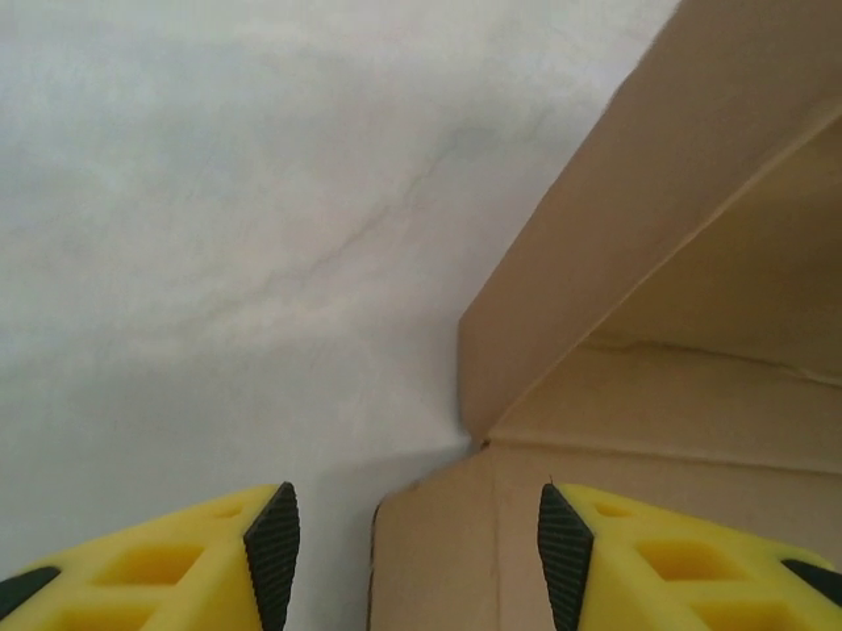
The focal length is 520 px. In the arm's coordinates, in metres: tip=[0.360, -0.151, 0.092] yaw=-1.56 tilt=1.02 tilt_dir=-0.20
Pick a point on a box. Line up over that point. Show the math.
Box: at (650, 342)
Spot straight below the gripper: (338, 554)
Error right in the image: about 0.129 m
Error up in the image: about 0.087 m
Image right, in the arm's axes = (cos(yaw), sin(yaw)) = (cos(-1.56), sin(-1.56)) = (0.011, -1.000)
Image up, in the arm's axes = (-sin(yaw), cos(yaw)) = (1.000, 0.011)
Move = error right * image right + error up * image up = 0.129 * (0.011, -1.000) + 0.087 * (1.000, 0.011) = (0.088, -0.128) m
Goal = tip + move = (0.360, -0.151) + (0.088, -0.128) = (0.448, -0.279) m
Length of the move = sqrt(0.088^2 + (-0.128)^2) = 0.155 m
Lined up before moving (within 0.02 m)? 0.155 >= 0.02, so no
